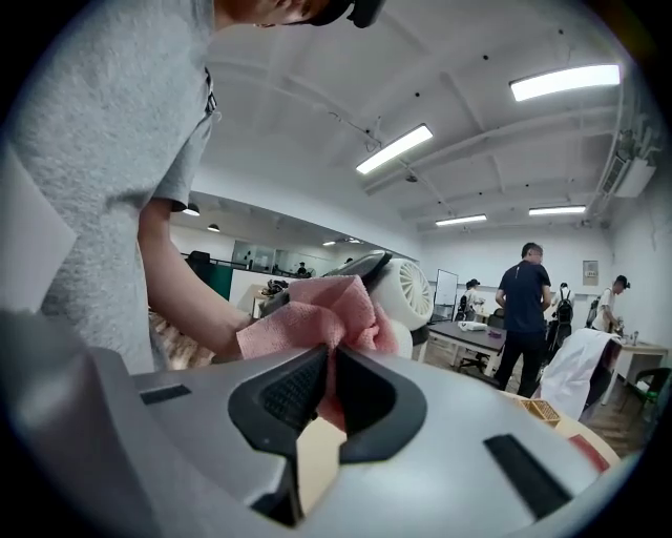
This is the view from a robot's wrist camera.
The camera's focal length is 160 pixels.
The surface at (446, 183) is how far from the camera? approx. 280.8 cm
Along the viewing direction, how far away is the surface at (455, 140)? approx. 183.8 cm
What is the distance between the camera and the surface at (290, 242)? approx. 464.9 cm
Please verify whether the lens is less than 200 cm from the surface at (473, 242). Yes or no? no
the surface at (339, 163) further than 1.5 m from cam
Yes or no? yes
